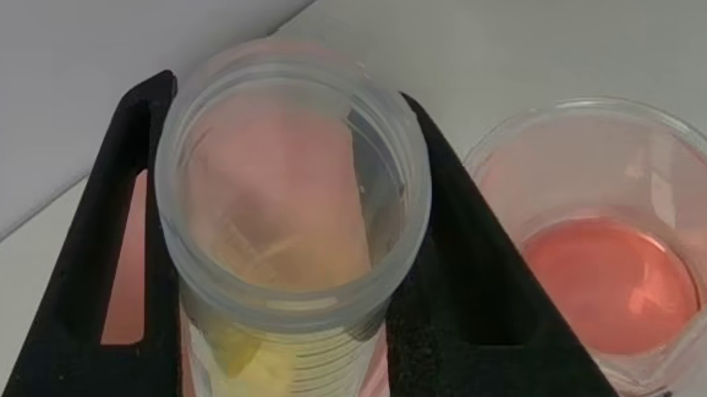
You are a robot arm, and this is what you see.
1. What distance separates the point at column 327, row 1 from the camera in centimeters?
43.5 centimetres
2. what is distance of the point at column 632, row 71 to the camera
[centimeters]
37.8 centimetres
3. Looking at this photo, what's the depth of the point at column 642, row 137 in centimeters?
26.5 centimetres
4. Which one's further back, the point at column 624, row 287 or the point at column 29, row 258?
the point at column 29, row 258
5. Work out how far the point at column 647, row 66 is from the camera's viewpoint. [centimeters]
37.7 centimetres
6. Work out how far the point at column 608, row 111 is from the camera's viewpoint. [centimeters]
26.4 centimetres
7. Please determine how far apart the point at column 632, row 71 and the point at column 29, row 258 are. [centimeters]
32.2 centimetres
